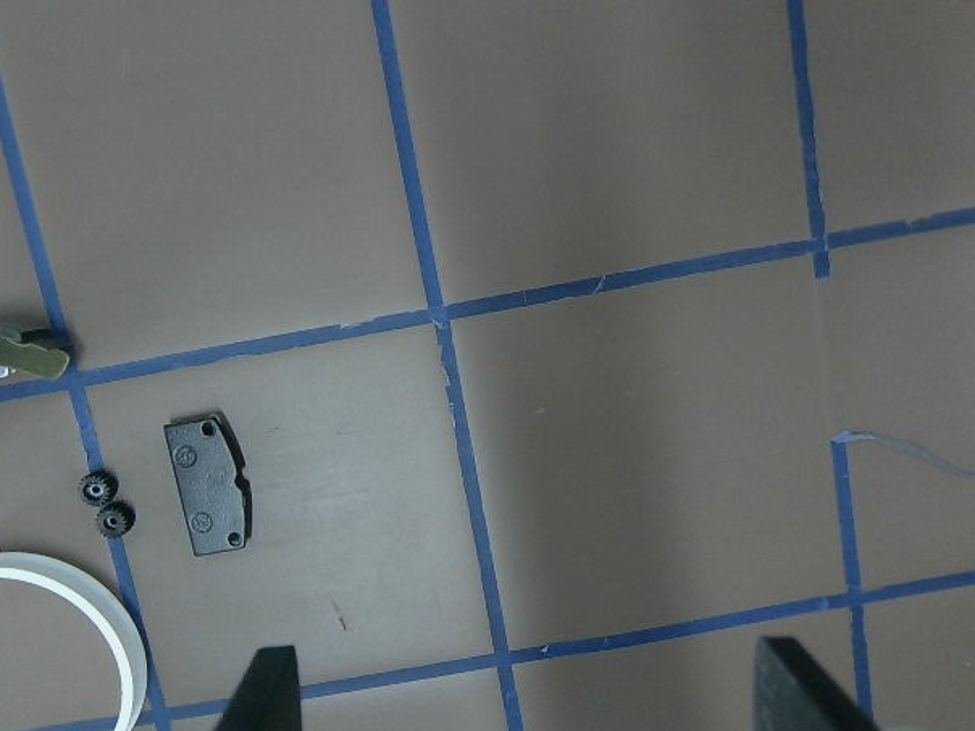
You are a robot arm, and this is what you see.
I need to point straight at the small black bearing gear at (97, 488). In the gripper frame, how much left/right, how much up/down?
254 mm left, 44 mm down
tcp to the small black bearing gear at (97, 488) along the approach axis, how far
324 mm
